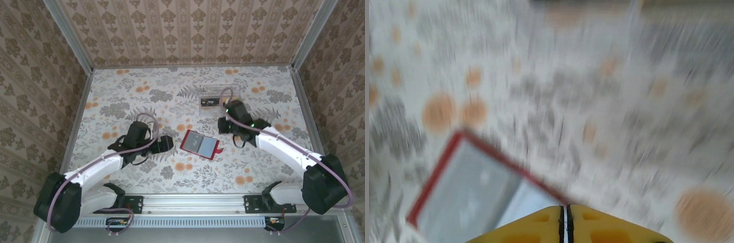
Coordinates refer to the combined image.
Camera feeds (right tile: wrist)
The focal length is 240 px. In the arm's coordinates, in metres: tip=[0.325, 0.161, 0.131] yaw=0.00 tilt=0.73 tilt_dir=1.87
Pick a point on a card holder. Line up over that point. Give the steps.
Card holder: pixel (468, 192)
Spot straight below the gripper: (599, 199)
Gap right in the picture ~ -0.116 m
Gap up in the picture ~ 0.006 m
Picture right, in the arm's axes = (cos(yaw), sin(yaw)) = (cos(0.00), sin(0.00)) = (1.000, 0.000)
Picture up, in the arm's axes = (-sin(yaw), cos(yaw)) = (0.000, 1.000)
Move = gap right * picture right + gap up * picture up = -0.116 * (1.000, 0.000) + 0.006 * (0.000, 1.000) = (-0.116, 0.006) m
Target = tip + move = (0.325, 0.161) + (-0.116, 0.006) = (0.209, 0.167) m
Length of the move = sqrt((-0.116)**2 + 0.006**2) = 0.116 m
Lined up to begin with (within 0.02 m)? 0.116 >= 0.02, so no
